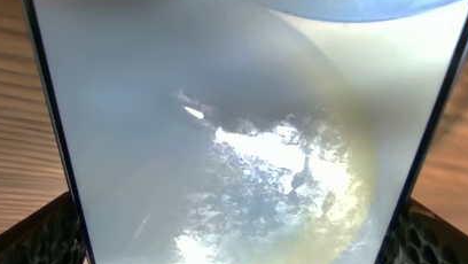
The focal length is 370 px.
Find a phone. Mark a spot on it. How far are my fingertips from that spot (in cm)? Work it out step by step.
Where the fingertips would meet: pixel (239, 213), depth ≈ 9.5 cm
Phone: pixel (256, 4), depth ≈ 6.1 cm
Ahead = object depth − fingertip depth = 6.1 − 9.5 = -3.4 cm
Right of the fingertips ≈ 0.3 cm
Down from the fingertips ≈ -4.6 cm
Distance = √(ahead² + right² + down²) = √((-3.4)² + 0.3² + (-4.6)²) = 5.7 cm
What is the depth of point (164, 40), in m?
0.07
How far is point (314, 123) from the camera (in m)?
0.07
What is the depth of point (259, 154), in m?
0.08
